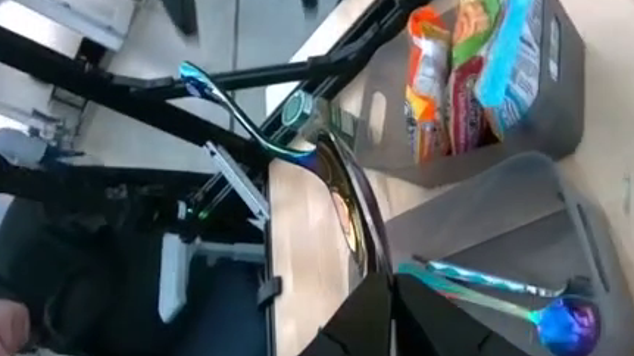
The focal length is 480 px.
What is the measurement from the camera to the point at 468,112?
37.8cm

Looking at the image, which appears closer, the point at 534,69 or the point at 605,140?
the point at 534,69

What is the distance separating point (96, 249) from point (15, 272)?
0.23 metres

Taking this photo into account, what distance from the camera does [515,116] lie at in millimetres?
327

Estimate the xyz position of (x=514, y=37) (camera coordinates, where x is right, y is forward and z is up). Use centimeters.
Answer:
(12.6, 30.2, 8.9)

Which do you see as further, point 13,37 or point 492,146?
point 13,37

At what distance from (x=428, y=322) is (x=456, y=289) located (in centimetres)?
35.2

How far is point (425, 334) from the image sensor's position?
7.2cm

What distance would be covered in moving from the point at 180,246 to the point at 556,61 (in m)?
0.98

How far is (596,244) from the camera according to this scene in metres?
0.28

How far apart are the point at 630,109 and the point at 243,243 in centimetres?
110.3

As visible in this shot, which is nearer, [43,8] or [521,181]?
[521,181]

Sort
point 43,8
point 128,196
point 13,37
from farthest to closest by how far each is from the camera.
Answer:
point 43,8, point 128,196, point 13,37

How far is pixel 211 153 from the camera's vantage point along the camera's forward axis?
761 mm

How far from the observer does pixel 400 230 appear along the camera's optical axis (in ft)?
1.42

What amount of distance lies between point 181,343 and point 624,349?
1479mm

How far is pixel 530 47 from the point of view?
12.45 inches

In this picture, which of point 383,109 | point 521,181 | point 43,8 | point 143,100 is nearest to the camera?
point 521,181

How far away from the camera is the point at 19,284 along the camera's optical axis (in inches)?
51.46

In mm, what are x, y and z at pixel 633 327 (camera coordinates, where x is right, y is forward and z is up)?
(194, 274, -91)

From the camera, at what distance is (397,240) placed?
17.48 inches

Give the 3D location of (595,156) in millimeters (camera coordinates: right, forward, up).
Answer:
(215, 356, 16)

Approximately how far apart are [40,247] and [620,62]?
4.484 feet
